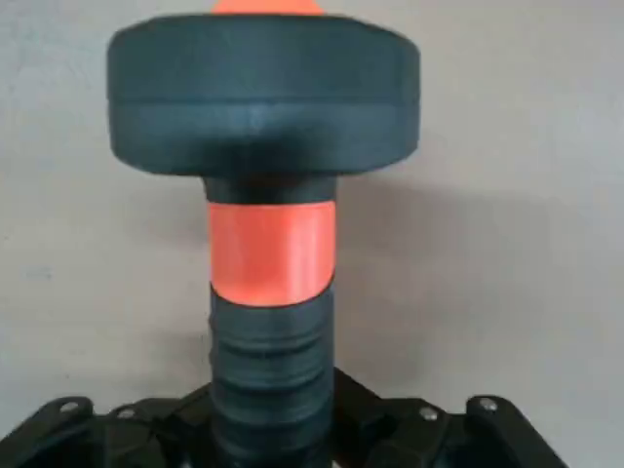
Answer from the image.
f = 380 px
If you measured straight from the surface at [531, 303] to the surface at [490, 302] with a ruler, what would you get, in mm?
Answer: 20 millimeters
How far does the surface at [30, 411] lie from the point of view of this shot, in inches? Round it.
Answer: 8 inches
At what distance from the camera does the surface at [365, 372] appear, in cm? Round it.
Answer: 19 centimeters
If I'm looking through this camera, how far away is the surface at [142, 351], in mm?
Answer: 186 millimeters
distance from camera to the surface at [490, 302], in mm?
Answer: 182 millimeters
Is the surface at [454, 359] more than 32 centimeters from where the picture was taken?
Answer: no
